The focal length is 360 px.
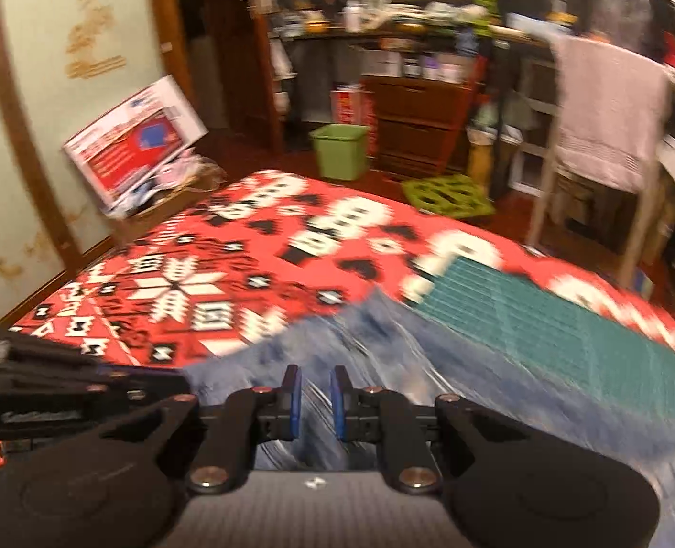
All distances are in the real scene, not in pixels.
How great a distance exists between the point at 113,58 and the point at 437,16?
1.34 metres

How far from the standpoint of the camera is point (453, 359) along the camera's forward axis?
0.724 ft

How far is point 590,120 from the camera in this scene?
661 millimetres

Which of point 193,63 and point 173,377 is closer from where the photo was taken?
point 173,377

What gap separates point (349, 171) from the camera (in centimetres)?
160.9

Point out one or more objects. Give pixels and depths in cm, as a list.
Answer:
- green bin (340, 150): 155.0 cm
- green cutting mat (542, 326): 24.6 cm

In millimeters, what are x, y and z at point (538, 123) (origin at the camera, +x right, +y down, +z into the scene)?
(890, -660, 1278)

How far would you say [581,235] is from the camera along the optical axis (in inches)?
46.47

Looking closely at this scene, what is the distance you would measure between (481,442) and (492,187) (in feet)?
4.78

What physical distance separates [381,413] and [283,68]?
6.179ft

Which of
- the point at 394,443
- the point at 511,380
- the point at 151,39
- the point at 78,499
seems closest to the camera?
the point at 78,499

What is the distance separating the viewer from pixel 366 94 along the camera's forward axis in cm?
158.7

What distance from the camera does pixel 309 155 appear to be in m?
1.92

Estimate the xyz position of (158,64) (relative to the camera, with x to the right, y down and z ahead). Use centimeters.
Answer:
(-77.1, -94.4, 122.6)

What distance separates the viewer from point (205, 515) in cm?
4.4

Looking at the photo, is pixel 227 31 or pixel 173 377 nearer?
pixel 173 377

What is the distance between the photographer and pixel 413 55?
4.432 ft

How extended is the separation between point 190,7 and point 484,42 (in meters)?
2.23
